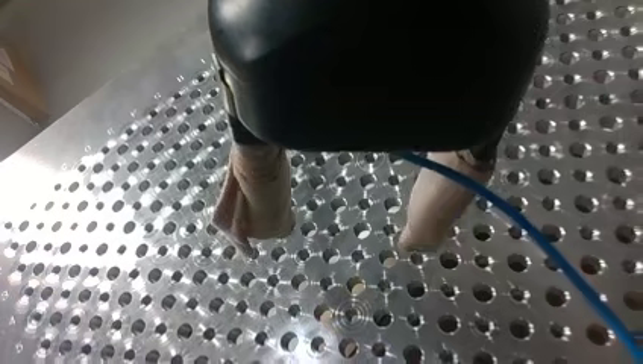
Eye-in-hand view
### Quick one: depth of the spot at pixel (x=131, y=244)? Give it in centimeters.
about 26.5 cm

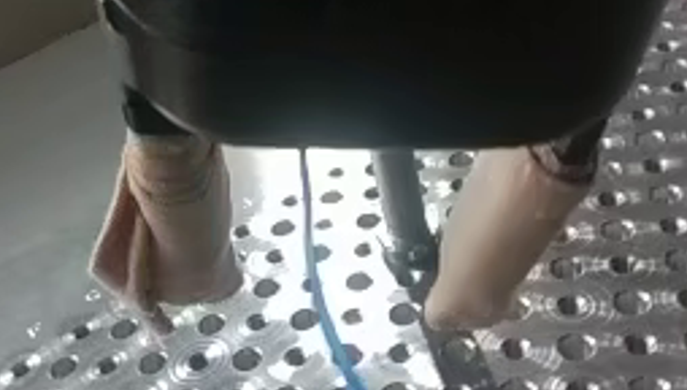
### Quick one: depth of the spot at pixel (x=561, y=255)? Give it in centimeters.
about 22.7 cm

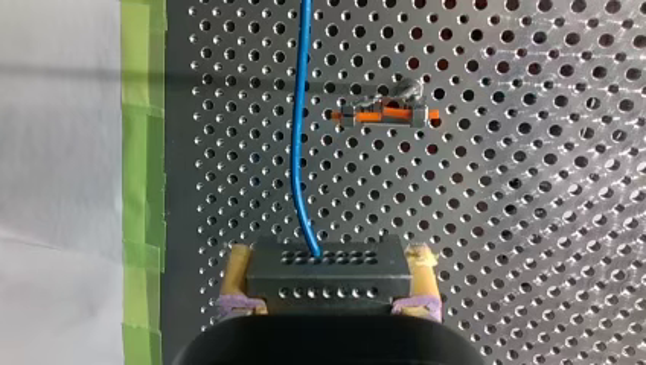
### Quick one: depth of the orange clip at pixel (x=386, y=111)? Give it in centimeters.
about 18.2 cm

